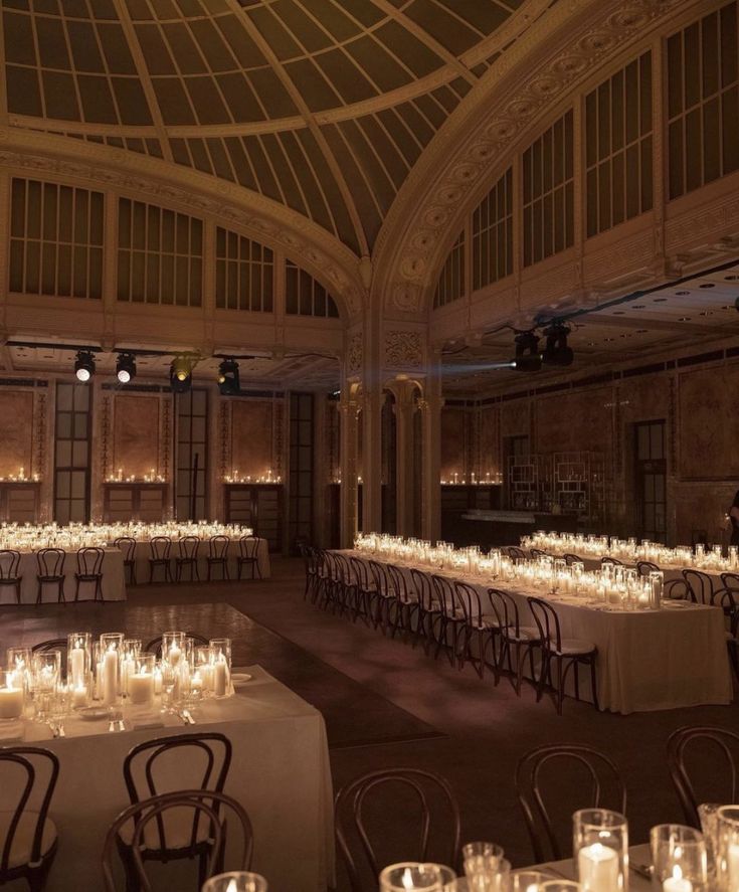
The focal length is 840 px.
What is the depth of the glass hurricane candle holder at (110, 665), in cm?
448.8
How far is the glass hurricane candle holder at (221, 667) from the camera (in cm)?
466.4
